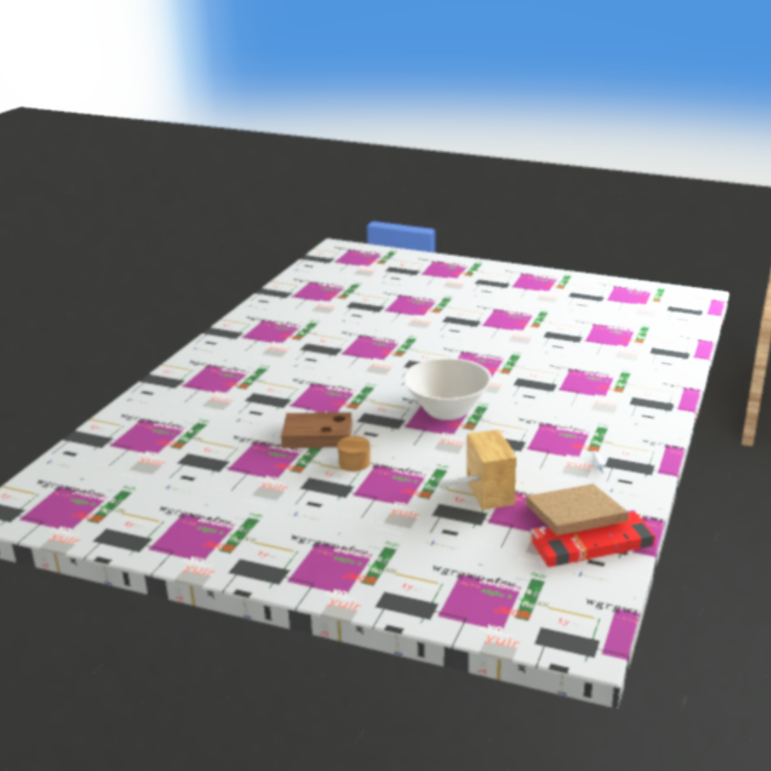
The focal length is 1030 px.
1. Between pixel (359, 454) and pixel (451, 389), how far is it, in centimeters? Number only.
22
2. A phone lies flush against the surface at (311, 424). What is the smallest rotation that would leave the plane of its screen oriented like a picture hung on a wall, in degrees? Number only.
89
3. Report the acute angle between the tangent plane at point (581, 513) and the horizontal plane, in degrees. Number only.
11
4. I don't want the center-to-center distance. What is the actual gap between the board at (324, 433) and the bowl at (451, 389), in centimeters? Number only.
8
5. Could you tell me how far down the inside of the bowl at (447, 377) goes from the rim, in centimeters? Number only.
5
